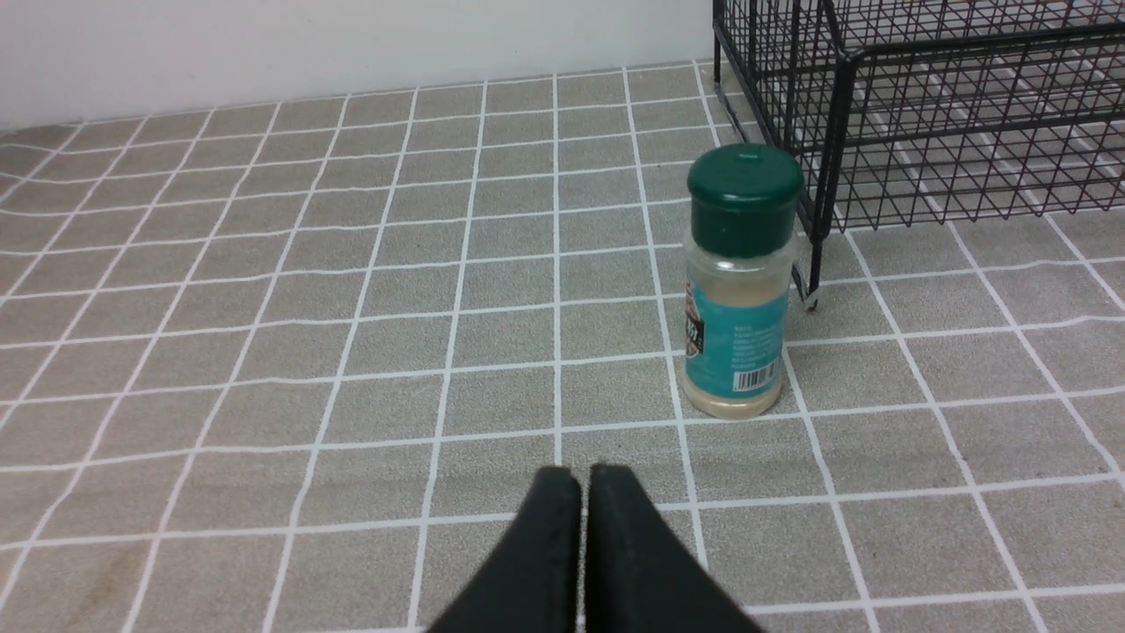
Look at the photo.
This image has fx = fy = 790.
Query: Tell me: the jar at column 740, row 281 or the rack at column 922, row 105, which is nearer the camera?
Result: the jar
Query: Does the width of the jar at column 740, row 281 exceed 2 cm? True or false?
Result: true
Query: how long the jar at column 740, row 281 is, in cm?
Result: 10.6 cm
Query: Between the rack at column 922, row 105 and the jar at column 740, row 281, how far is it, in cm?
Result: 27.3 cm
